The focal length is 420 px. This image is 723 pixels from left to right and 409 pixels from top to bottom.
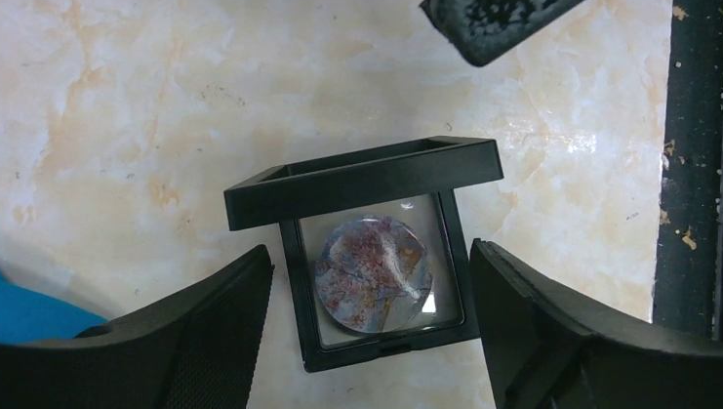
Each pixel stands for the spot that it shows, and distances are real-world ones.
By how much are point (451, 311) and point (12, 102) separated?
0.20 meters

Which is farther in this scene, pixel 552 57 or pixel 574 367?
pixel 552 57

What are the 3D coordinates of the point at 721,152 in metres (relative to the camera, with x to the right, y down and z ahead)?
(0.169, -0.024, 0.189)

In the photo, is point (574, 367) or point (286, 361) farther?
point (286, 361)

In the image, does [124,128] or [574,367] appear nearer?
[574,367]

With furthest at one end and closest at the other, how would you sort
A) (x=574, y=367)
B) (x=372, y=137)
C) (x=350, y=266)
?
(x=372, y=137) > (x=350, y=266) > (x=574, y=367)

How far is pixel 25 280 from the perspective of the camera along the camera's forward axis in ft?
0.57

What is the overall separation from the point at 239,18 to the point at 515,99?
125 mm

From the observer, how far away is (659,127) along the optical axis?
0.575 feet

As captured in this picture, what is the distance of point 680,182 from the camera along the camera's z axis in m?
0.19

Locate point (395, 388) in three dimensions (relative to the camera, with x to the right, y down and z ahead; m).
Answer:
(0.014, 0.073, 0.167)

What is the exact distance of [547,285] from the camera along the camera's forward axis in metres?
0.10

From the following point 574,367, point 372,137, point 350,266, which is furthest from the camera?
point 372,137

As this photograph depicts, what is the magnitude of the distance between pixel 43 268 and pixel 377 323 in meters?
0.14

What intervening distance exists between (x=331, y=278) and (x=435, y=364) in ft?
0.18

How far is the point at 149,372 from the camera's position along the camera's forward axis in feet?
0.22

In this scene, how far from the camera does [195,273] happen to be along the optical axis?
0.17m

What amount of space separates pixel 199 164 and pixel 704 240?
22.6cm

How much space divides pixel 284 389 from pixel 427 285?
0.07 metres

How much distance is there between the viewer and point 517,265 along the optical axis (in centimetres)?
11.9

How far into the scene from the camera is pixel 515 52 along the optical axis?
180 mm

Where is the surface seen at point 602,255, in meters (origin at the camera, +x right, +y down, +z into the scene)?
(0.100, 0.021, 0.171)

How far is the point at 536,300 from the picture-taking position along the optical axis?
0.09m
